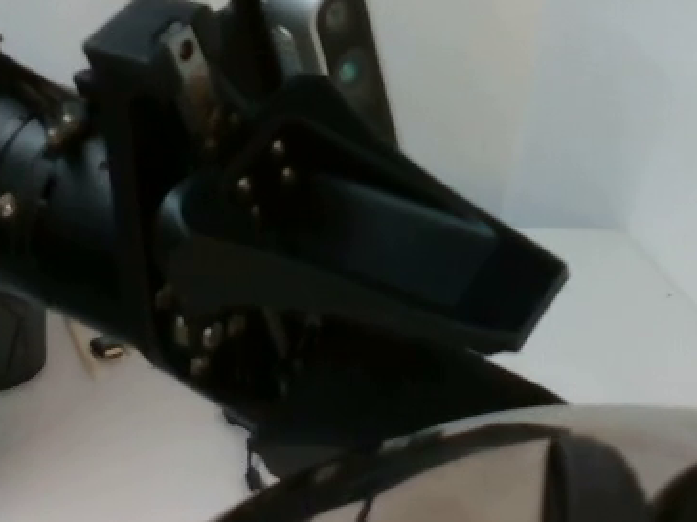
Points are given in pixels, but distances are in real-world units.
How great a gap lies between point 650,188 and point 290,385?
3.091ft

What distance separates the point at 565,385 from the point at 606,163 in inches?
13.39

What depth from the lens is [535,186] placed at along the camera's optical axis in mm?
1327

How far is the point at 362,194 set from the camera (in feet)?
0.72

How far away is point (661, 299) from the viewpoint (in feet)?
3.65

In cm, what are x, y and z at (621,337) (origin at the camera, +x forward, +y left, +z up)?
(103.3, -24.1, -6.7)

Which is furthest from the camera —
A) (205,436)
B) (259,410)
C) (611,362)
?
(611,362)

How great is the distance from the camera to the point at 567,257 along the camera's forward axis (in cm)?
117.7

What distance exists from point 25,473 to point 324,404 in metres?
0.57

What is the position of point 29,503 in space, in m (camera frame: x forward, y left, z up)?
(0.741, 0.200, -0.153)

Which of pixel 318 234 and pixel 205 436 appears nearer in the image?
pixel 318 234

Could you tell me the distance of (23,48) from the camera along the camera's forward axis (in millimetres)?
1116

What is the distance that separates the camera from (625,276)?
1155 millimetres

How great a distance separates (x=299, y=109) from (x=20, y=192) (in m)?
0.07

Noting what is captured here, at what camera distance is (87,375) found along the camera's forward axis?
0.88m

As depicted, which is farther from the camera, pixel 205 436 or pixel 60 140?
pixel 205 436

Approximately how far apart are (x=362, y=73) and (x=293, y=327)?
0.08 meters

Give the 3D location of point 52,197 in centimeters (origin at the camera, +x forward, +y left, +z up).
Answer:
(24.3, 6.2, 1.3)

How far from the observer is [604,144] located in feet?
3.94

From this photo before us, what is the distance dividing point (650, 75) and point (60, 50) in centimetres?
56.7

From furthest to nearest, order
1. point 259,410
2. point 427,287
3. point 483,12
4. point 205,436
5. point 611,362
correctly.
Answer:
point 483,12 → point 611,362 → point 205,436 → point 259,410 → point 427,287

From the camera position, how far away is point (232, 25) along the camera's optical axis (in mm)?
296

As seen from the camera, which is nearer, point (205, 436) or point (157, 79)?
point (157, 79)
